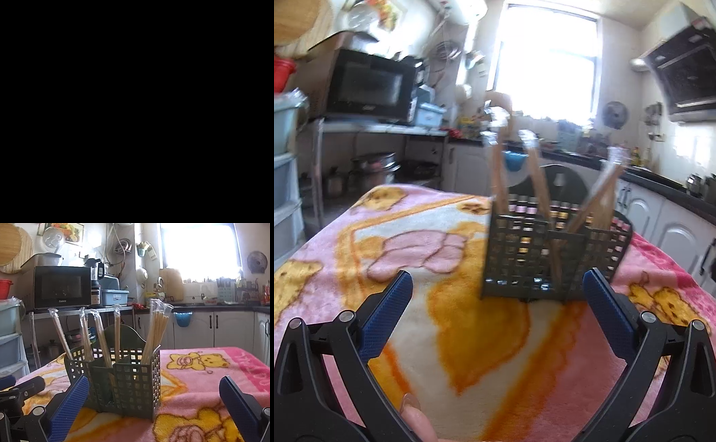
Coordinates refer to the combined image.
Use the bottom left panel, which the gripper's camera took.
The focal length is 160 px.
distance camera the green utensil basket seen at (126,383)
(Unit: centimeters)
25.6 cm.
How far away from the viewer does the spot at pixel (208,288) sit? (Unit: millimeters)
1890 mm.
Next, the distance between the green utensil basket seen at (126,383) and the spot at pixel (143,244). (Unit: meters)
2.184 m.
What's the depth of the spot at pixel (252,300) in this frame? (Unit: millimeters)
1435 mm.
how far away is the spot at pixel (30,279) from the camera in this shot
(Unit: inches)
31.6 in.
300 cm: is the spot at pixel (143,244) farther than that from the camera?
Nope.
